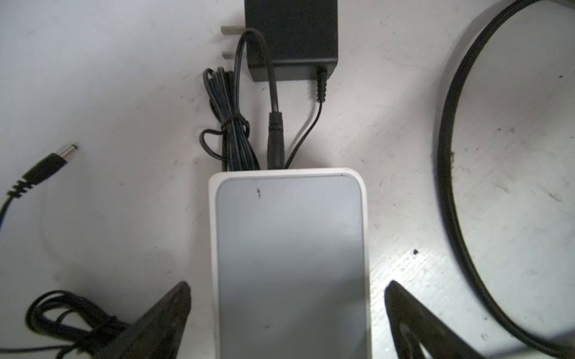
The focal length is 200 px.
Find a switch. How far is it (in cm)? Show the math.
Pixel: (289, 264)
Endpoints: (211, 268), (367, 262)
Apparent span = sqrt((367 - 211)**2 + (268 - 262)**2) = 156 px
Real span ~ 7.0 cm
Depth = focal length * real span / apparent span = 200 * 7.0 / 156 = 9.0 cm
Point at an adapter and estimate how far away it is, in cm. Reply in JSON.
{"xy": [290, 37], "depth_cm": 10.6}
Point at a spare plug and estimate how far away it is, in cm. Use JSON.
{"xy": [63, 156], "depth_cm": 12.4}
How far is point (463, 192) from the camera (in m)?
0.124
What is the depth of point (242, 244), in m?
0.089
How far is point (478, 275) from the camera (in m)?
0.114
